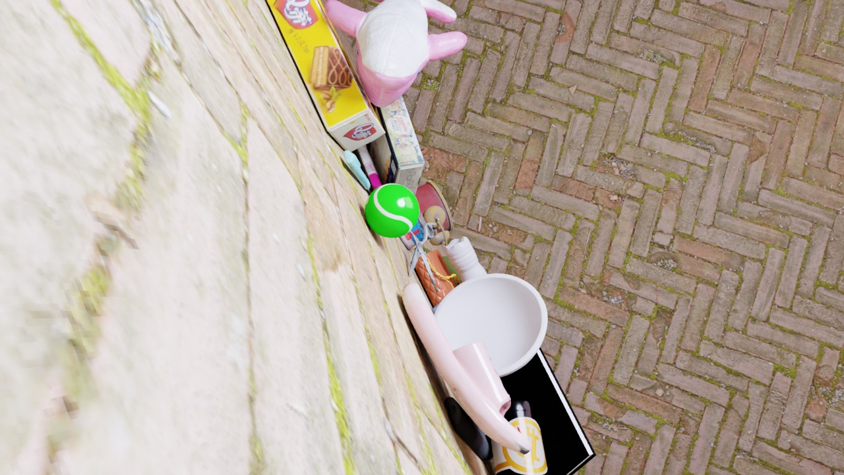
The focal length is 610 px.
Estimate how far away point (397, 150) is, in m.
0.89
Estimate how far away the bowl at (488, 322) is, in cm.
77.1
